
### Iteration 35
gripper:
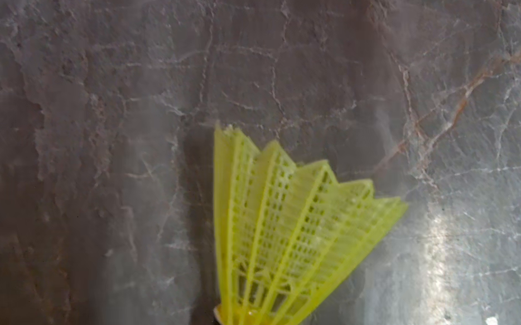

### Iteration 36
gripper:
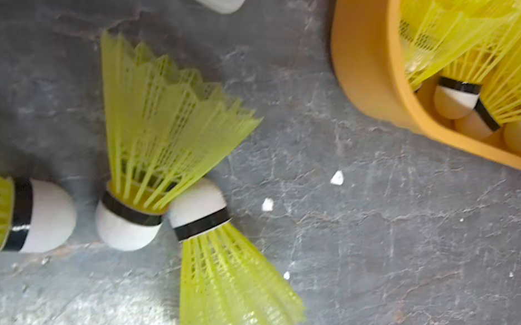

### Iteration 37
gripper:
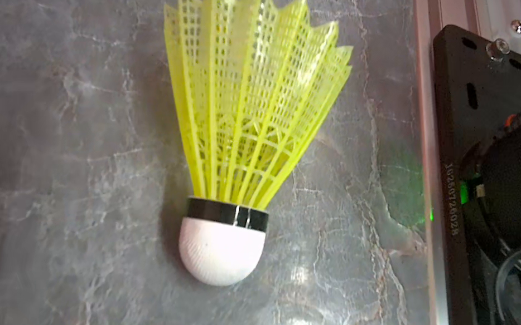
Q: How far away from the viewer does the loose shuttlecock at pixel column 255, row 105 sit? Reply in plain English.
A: I'd estimate 11.1 centimeters.
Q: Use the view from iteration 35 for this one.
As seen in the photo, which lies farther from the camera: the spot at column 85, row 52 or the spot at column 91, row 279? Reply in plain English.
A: Looks like the spot at column 85, row 52.
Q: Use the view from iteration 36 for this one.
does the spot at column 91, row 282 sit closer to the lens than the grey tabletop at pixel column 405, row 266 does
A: yes
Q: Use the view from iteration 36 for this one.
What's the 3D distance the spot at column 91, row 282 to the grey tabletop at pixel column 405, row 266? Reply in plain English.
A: It's about 20.1 centimeters.
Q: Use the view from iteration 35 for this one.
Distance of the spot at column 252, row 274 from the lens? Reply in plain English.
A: Somewhere near 10.5 centimeters.
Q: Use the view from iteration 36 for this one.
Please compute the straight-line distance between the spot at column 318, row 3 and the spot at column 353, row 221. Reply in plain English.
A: Roughly 12.3 centimeters in a straight line.
